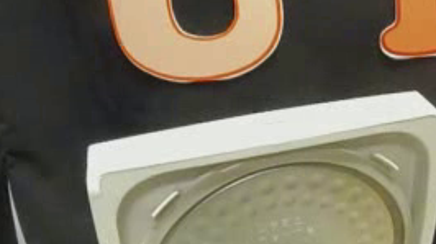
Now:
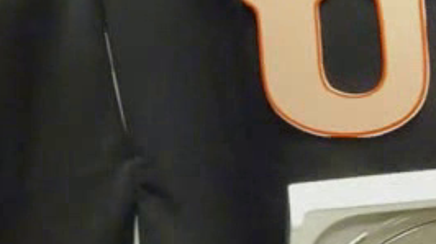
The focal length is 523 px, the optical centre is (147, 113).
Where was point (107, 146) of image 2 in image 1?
out of view
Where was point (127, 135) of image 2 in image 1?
out of view
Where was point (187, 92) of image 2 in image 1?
[40, 54]
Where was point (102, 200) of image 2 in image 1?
out of view
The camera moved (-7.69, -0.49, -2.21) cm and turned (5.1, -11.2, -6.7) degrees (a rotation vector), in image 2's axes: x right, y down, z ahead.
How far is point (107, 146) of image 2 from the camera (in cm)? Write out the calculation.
Same point in image 1: out of view, so can't triangulate
Estimated depth ~ 102.8 cm
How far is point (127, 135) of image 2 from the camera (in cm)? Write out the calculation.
Same point in image 1: out of view, so can't triangulate
Estimated depth ~ 108.6 cm
